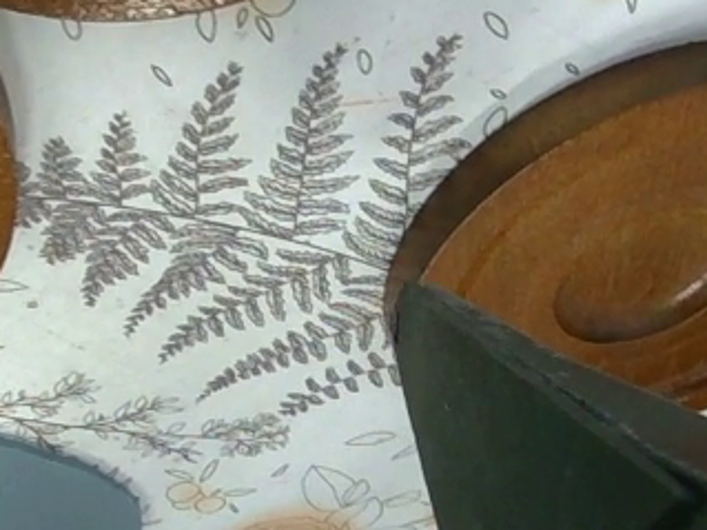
**Determine whether the spot at pixel <329, 60> is positioned at a distance of less than 27 cm from the camera. (yes/no)**
yes

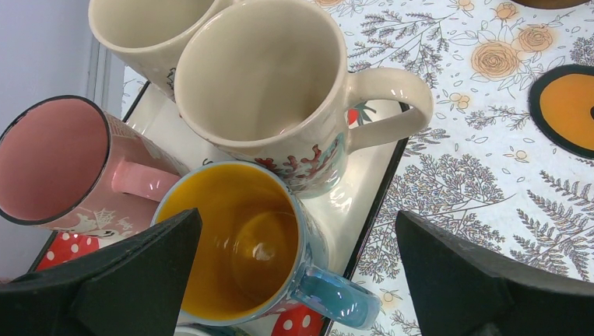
**Determine whether the spot at pixel <507, 242> is positioned at a distance of less than 34 cm from the camera. (yes/no)**
yes

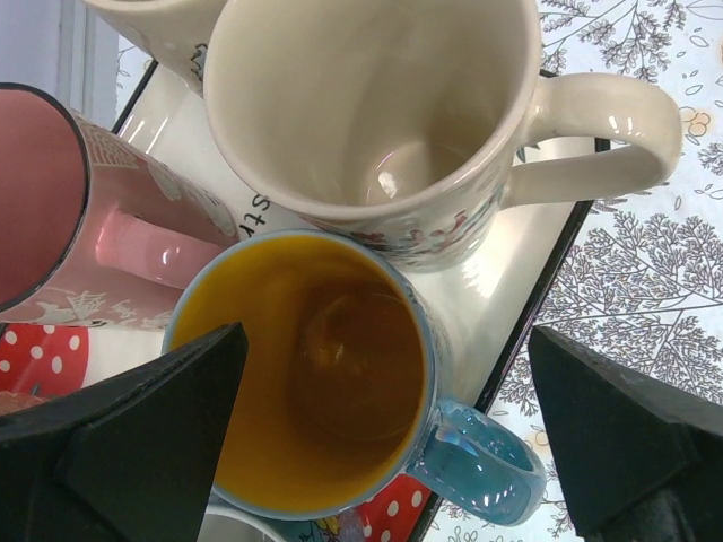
**Determine whether the spot at pixel <684, 478> is positioned at a distance of less than 9 cm from the camera. (yes/no)**
yes

